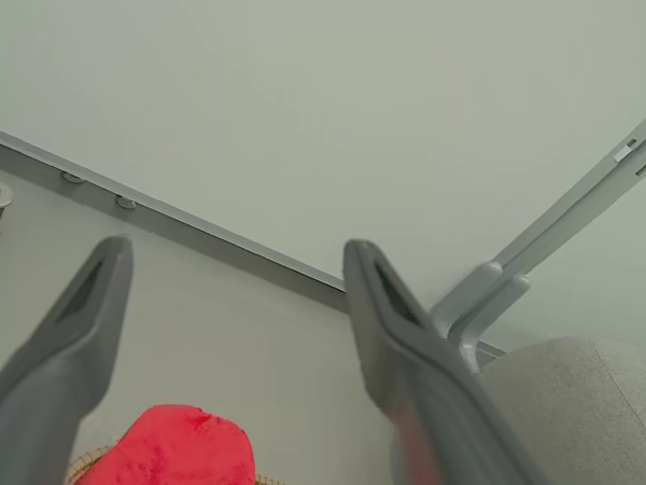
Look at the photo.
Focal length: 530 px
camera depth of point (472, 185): 81 cm
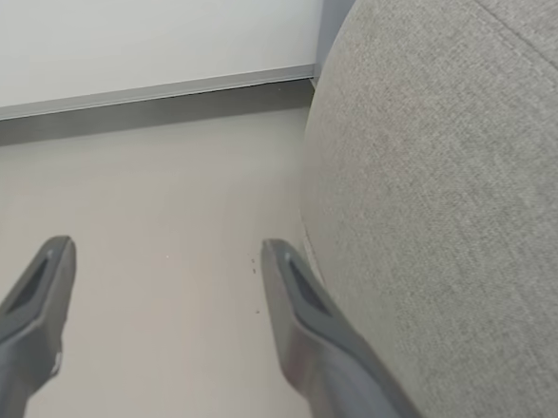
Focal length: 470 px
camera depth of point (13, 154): 60 cm
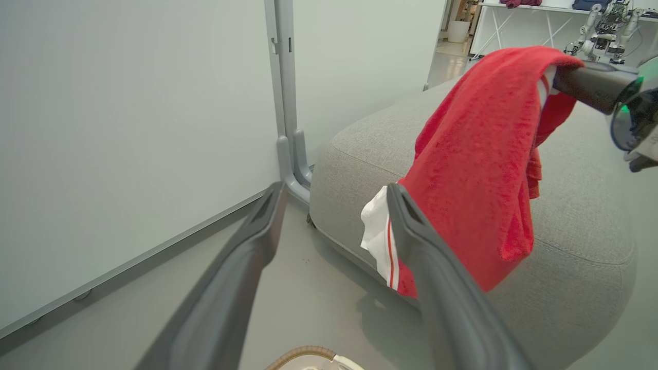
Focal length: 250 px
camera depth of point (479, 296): 6 cm
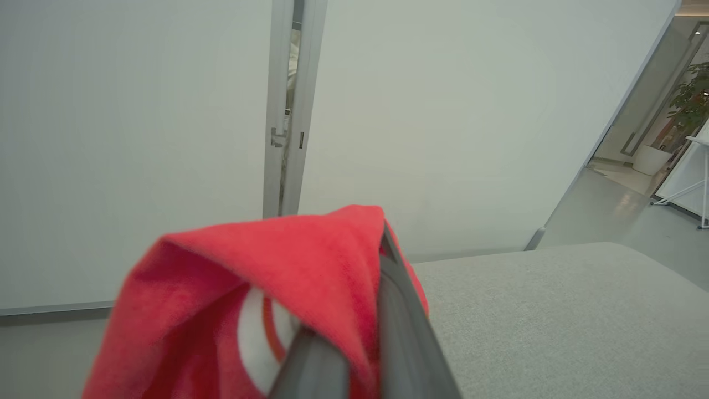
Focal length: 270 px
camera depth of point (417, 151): 66 cm
